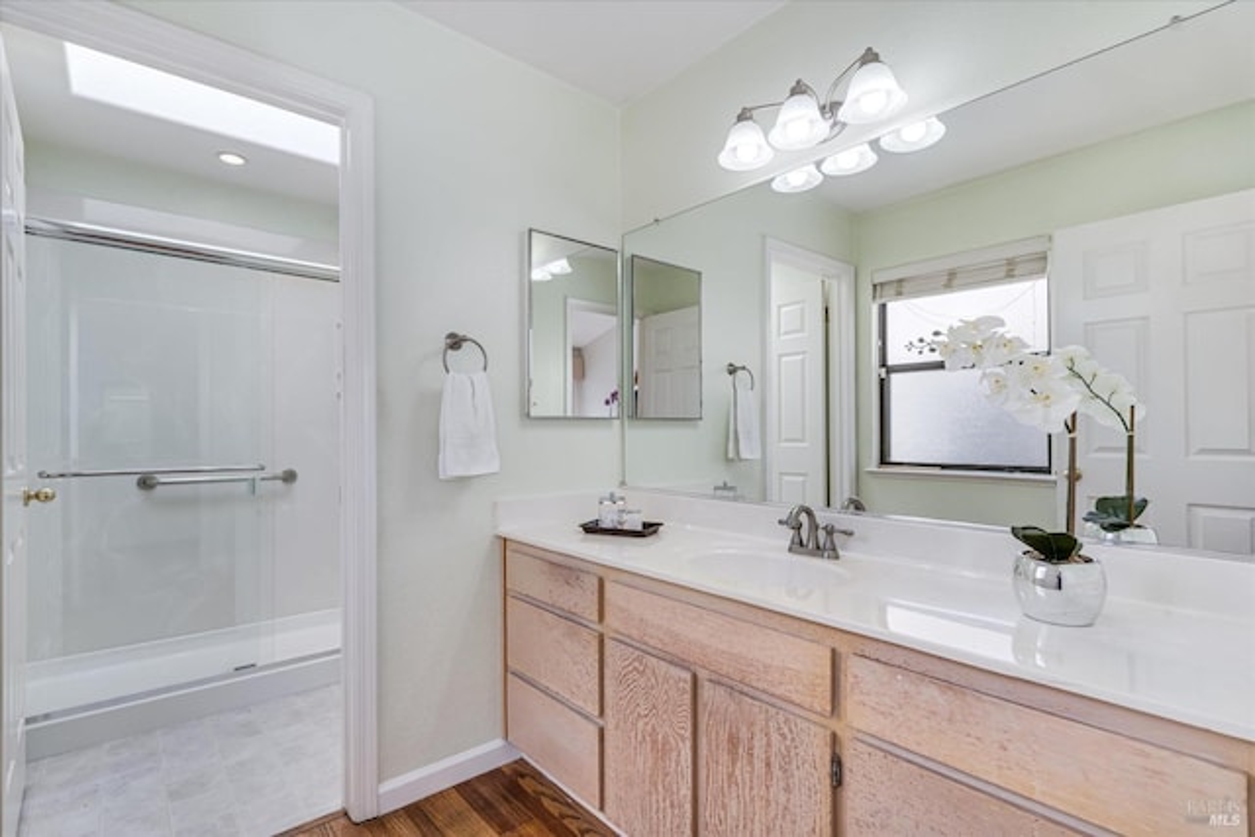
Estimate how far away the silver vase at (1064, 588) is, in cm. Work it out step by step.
Edge pixels: (1012, 587), (1106, 587)
Actual size: about 15.9 cm
Size in pixels = 1106 - 1012 = 94 px
Focal length: about 590 px
Distance from the camera = focal length * actual size / size in pixels = 590 * 15.9 / 94 = 99.8 cm
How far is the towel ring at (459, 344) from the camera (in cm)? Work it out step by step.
Edge pixels: (442, 353), (487, 354)
Actual size: about 14.9 cm
Size in pixels = sqrt((487 - 442)^2 + (354 - 353)^2) = 45 px
Distance from the camera = focal length * actual size / size in pixels = 590 * 14.9 / 45 = 195.4 cm
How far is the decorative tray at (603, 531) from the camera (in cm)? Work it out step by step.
Edge pixels: (580, 528), (659, 529)
Actual size: about 26.0 cm
Size in pixels = sqrt((659 - 580)^2 + (529 - 528)^2) = 79 px
Distance from the camera = focal length * actual size / size in pixels = 590 * 26.0 / 79 = 194.2 cm
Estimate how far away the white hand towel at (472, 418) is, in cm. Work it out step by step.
Edge pixels: (469, 372), (469, 477)
Actual size: about 33.5 cm
Size in pixels = 477 - 372 = 105 px
Distance from the camera = focal length * actual size / size in pixels = 590 * 33.5 / 105 = 188.2 cm
